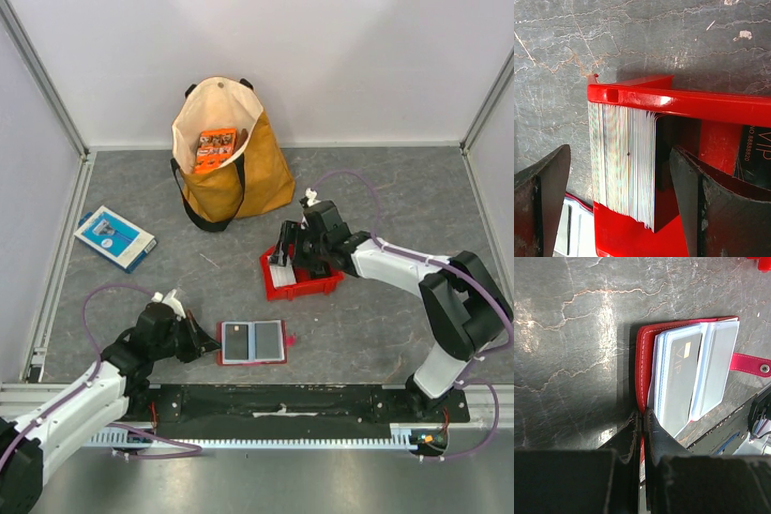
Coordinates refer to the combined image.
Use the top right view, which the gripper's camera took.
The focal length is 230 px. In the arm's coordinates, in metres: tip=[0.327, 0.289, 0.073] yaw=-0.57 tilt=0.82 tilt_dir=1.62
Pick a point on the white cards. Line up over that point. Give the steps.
White cards: pixel (623, 163)
Spot straight below the gripper: (621, 148)
Gap right in the image ≈ 0.000 m
Gap up in the image ≈ -0.012 m
Image right, in the arm's axes = (cos(yaw), sin(yaw)) = (cos(-0.57), sin(-0.57)) = (0.842, -0.540)
Image up, in the arm's axes = (-sin(yaw), cos(yaw)) = (0.540, 0.842)
Move = gap right · image right + gap up · image up = 0.000 · (0.842, -0.540) + (-0.012) · (0.540, 0.842) = (-0.006, -0.010) m
New position = tip + move = (0.327, 0.289) + (-0.006, -0.010) = (0.321, 0.279) m
Distance to move = √((-0.006)² + (-0.010)²) = 0.012 m
Lined up before the move (within 0.02 m)? 0.012 < 0.02, so yes
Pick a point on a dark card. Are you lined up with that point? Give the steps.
Dark card: pixel (770, 151)
Spot straight below the gripper: (621, 148)
Gap right in the image ≈ 0.085 m
Gap up in the image ≈ 0.001 m
Image right, in the arm's axes = (cos(yaw), sin(yaw)) = (cos(-0.57), sin(-0.57)) = (0.842, -0.540)
Image up, in the arm's axes = (-sin(yaw), cos(yaw)) = (0.540, 0.842)
Move = gap right · image right + gap up · image up = 0.085 · (0.842, -0.540) + 0.001 · (0.540, 0.842) = (0.072, -0.045) m
New position = tip + move = (0.327, 0.289) + (0.072, -0.045) = (0.399, 0.244) m
Distance to move = √(0.072² + (-0.045)²) = 0.085 m
Lined up (within 0.02 m)? 0.085 ≥ 0.02, so no
